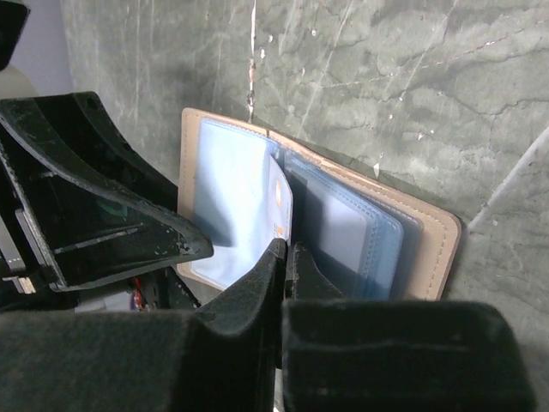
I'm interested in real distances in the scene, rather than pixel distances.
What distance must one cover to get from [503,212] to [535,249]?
0.012m

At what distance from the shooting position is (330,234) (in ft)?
0.463

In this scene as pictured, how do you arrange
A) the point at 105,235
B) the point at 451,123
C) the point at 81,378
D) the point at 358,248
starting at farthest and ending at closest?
1. the point at 105,235
2. the point at 358,248
3. the point at 451,123
4. the point at 81,378

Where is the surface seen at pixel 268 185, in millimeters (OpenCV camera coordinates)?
(-3, -9, 172)

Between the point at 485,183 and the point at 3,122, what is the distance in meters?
0.206

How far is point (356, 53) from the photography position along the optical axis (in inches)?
4.95

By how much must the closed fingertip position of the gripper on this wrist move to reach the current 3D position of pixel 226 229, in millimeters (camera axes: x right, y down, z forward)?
(-32, -5, 54)

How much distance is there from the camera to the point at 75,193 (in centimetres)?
20.4

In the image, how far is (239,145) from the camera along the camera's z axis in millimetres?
182

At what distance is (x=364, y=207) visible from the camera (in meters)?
0.125

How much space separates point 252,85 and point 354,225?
0.092m

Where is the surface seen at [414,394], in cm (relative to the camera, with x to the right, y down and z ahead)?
(1.1, 1.5, 2.8)

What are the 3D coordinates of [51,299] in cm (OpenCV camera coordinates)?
(-20.8, 8.8, 36.5)

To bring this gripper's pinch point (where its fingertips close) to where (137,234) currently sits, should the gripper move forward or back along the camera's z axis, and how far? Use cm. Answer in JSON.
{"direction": "forward", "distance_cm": 5.9}

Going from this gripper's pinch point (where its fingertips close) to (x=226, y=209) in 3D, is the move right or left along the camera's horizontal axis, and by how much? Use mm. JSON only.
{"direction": "left", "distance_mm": 31}

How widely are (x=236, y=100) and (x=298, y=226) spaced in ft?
0.267

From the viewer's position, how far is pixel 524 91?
0.279 feet

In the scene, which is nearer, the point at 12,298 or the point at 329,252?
the point at 329,252

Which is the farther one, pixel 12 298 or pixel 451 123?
pixel 12 298

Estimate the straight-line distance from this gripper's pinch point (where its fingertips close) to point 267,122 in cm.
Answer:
6.5

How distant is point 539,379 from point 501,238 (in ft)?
0.131

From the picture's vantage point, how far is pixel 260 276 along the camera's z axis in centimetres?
10.3

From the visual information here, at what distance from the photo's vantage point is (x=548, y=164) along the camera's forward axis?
0.084 meters

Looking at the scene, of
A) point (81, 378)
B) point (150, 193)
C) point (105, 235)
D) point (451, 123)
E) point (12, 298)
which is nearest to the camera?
point (81, 378)

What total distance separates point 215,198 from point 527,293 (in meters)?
0.150

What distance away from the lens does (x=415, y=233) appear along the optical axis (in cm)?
11.5

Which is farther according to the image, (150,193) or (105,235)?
(150,193)
